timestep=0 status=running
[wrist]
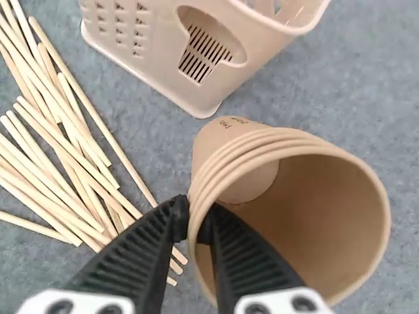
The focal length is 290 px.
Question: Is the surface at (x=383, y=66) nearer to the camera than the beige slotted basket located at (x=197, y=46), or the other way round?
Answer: the beige slotted basket located at (x=197, y=46)

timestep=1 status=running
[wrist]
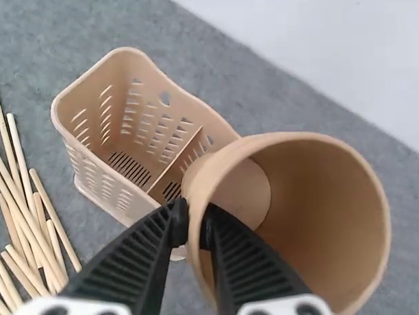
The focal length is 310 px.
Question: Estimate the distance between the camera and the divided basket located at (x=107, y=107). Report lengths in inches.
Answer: approximately 10 inches

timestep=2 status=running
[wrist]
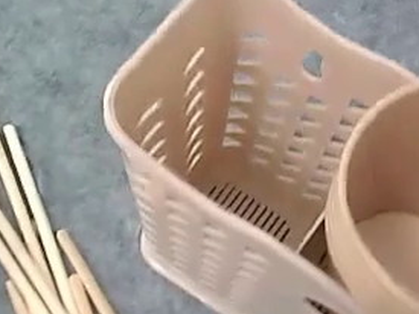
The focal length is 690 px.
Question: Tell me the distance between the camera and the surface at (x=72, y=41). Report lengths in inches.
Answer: approximately 16 inches

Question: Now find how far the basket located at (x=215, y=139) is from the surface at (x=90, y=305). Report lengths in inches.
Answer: approximately 4 inches

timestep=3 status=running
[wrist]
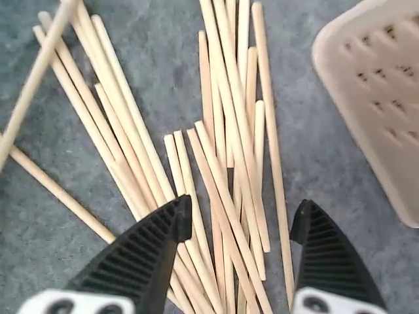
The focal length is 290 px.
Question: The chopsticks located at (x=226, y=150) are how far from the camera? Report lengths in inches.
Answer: approximately 7 inches

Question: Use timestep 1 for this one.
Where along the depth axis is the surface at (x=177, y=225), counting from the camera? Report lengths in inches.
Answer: approximately 5 inches

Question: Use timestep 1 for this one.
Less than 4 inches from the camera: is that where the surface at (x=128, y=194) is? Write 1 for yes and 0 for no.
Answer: 0

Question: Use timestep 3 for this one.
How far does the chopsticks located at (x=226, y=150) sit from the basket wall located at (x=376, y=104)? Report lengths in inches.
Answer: approximately 3 inches

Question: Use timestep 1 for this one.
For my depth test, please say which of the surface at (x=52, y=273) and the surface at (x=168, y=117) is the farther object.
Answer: the surface at (x=52, y=273)

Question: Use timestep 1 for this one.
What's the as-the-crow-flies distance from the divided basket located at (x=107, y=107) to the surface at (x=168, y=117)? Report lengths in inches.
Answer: approximately 2 inches

